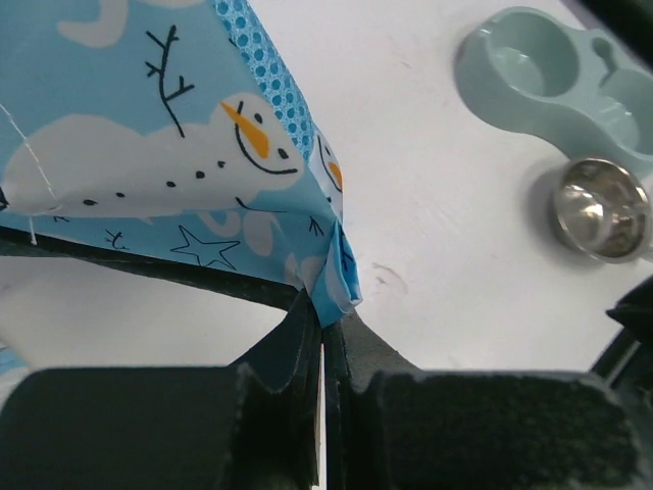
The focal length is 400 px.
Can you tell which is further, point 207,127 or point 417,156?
point 417,156

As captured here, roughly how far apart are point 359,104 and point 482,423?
0.48 metres

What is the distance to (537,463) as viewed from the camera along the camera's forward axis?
2.9cm

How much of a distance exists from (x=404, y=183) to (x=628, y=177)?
0.28 meters

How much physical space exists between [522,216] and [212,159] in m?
0.47

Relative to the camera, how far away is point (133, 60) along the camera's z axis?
0.291 feet

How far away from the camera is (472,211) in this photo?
1.546ft

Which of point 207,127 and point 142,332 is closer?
point 207,127

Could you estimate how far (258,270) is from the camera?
0.461 ft

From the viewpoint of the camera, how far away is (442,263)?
44.7 cm

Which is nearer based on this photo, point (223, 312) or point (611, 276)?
point (223, 312)

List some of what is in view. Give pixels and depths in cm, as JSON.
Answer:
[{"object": "tent fabric", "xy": [337, 287], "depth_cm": 11.1}, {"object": "steel bowl", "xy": [602, 209], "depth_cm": 50.2}]

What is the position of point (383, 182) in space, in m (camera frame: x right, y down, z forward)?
(0.062, -0.079, 0.455)

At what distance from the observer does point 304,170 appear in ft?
0.34

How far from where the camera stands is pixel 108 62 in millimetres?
89

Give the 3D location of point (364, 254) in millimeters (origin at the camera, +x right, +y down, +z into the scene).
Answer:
(39, 3, 429)

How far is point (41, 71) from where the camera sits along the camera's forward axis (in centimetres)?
9.1
